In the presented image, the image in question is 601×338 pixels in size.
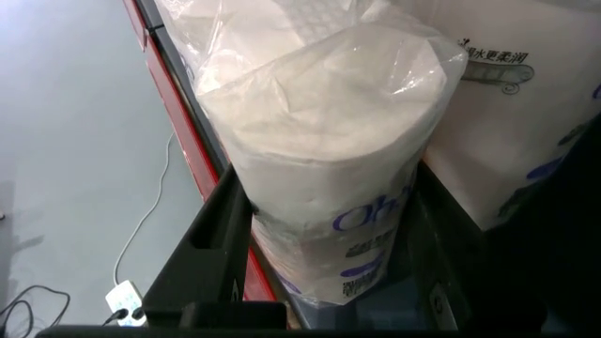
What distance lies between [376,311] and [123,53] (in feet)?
6.552

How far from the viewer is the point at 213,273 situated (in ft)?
0.246

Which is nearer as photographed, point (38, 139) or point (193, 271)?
point (193, 271)

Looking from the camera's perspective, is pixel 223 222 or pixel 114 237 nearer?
pixel 223 222

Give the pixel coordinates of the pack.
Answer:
(328, 178)

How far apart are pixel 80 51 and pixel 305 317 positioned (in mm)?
2095

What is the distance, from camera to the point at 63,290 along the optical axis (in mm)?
1136

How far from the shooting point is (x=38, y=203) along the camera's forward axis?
1343 millimetres

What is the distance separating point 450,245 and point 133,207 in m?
1.423

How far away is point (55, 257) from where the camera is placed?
3.974 ft

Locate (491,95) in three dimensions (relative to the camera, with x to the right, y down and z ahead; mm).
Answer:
(77, -29, 120)

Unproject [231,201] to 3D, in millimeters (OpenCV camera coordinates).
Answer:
(-21, 11, 98)

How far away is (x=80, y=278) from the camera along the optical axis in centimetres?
115.4

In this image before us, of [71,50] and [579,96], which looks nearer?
[579,96]

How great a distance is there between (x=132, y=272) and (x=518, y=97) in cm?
131.4

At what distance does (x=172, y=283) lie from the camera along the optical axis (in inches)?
2.85

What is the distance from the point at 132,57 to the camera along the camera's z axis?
1.722 metres

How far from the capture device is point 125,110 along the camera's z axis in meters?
1.571
